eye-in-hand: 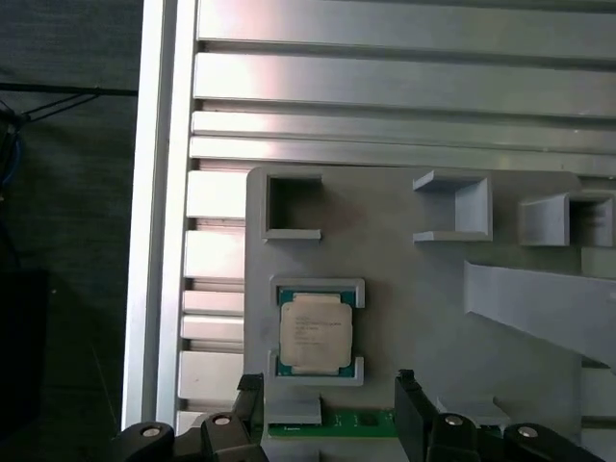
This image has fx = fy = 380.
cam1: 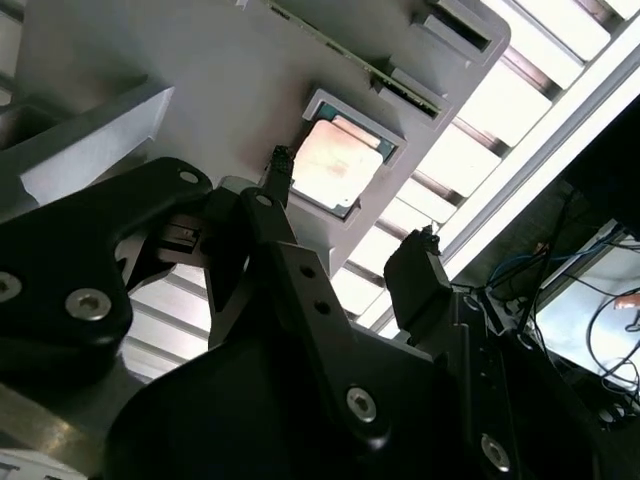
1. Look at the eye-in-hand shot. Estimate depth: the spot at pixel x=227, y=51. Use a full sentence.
The spot at pixel x=227, y=51 lies at roughly 259mm from the camera.
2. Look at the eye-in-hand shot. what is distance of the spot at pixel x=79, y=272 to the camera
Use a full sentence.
Looking through the camera, the spot at pixel x=79, y=272 is about 1100mm away.
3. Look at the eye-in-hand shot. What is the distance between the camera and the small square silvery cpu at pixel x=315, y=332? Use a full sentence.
The distance from the camera to the small square silvery cpu at pixel x=315, y=332 is 230mm.
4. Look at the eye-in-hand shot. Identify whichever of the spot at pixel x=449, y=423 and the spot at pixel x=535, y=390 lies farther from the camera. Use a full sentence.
Of the pair the spot at pixel x=449, y=423 and the spot at pixel x=535, y=390, the one farther out is the spot at pixel x=535, y=390.
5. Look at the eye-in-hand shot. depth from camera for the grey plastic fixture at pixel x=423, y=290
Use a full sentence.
The grey plastic fixture at pixel x=423, y=290 is at a depth of 245mm.
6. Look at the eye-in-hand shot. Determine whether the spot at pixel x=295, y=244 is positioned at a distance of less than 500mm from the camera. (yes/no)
yes
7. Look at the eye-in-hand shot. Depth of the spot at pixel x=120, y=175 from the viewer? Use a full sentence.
From where the picture was taken, the spot at pixel x=120, y=175 is about 1116mm away.
